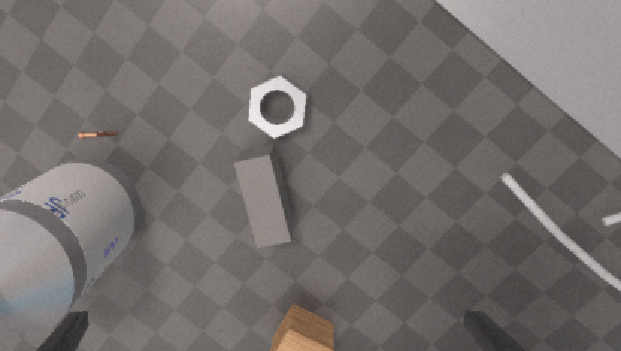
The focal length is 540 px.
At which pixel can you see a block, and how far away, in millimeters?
[264,196], 318 millimeters

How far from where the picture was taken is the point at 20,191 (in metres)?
0.274

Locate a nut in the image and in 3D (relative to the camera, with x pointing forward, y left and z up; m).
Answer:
(264,118), at (0.320, 0.029, 0.034)

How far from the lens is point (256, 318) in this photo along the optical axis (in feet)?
1.229

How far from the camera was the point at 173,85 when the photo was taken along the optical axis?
0.330 metres

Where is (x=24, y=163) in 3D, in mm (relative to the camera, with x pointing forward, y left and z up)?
(348, 195, 8)

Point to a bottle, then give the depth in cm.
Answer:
(30, 254), 24.2 cm

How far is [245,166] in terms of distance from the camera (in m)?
0.313

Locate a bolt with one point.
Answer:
[96, 135]

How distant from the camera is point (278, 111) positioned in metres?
0.333

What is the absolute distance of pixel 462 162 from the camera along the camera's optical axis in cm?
33.8

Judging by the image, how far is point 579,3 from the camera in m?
1.208

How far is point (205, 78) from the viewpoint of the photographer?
328mm
